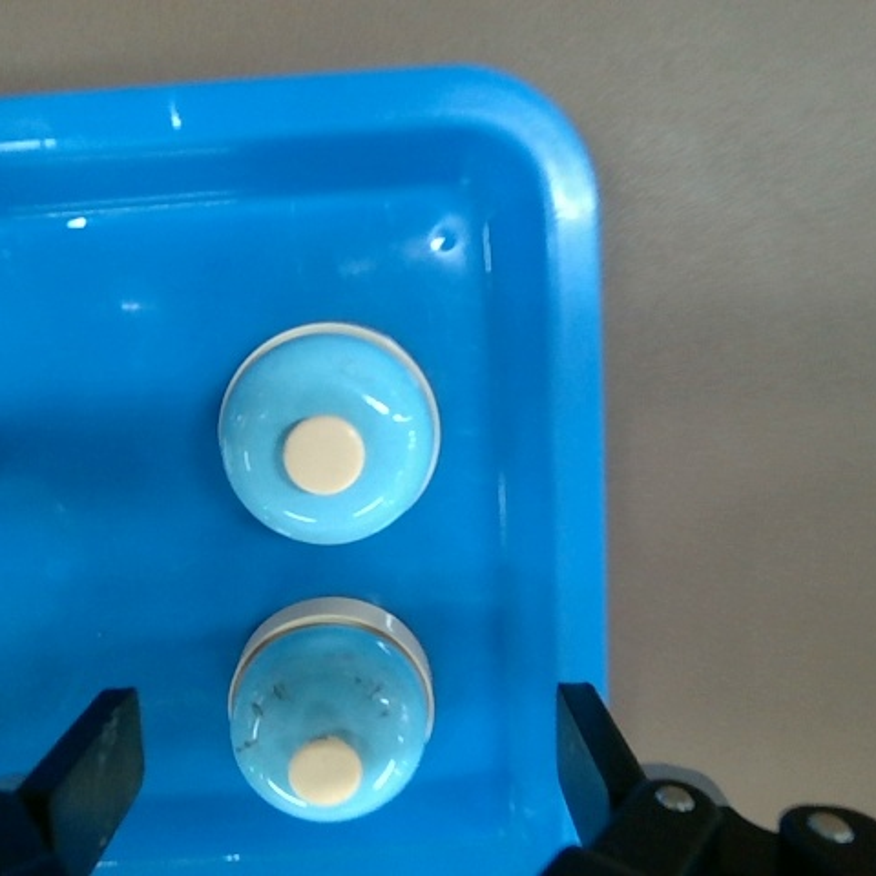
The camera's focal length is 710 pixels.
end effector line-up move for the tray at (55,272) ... Left: 8.9 cm / up: 10.4 cm
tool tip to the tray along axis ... 5.8 cm
